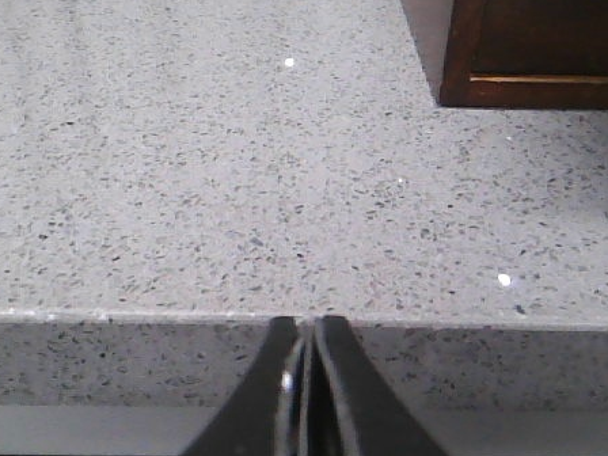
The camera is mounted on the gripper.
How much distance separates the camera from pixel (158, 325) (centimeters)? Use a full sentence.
In camera coordinates, pixel (158, 325) has a depth of 19.1 cm.
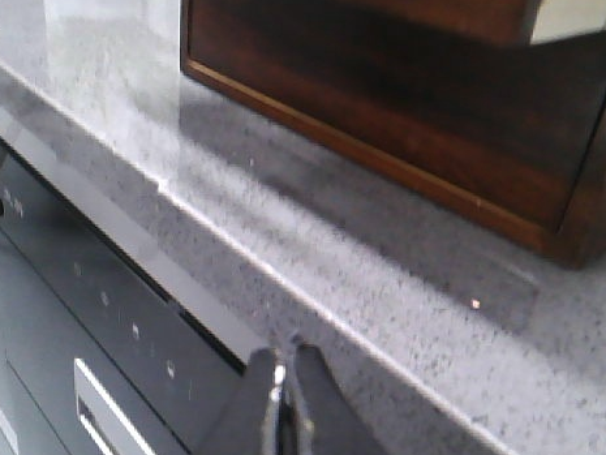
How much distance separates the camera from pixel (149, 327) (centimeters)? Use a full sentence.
In camera coordinates, pixel (149, 327) has a depth of 42.3 cm.
